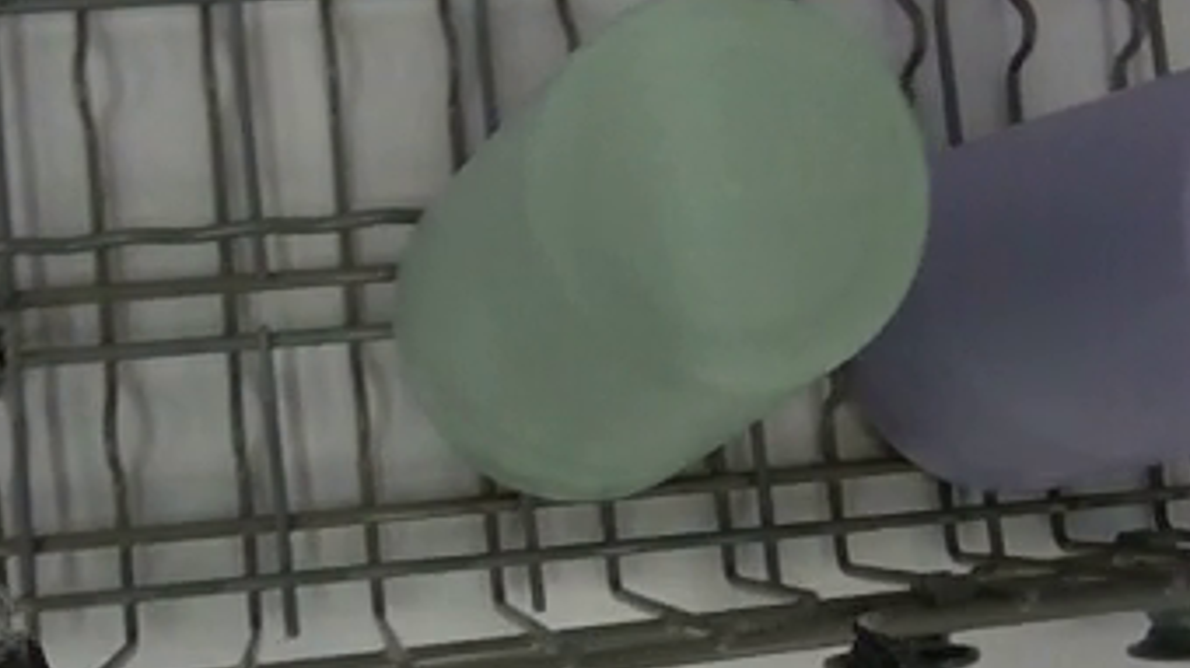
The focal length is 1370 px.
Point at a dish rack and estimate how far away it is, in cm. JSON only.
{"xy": [194, 480], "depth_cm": 32.4}
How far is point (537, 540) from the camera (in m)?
0.334
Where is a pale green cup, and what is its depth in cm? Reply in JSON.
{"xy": [691, 229], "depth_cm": 19.6}
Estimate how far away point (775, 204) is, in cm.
19.7
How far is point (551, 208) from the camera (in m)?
0.194
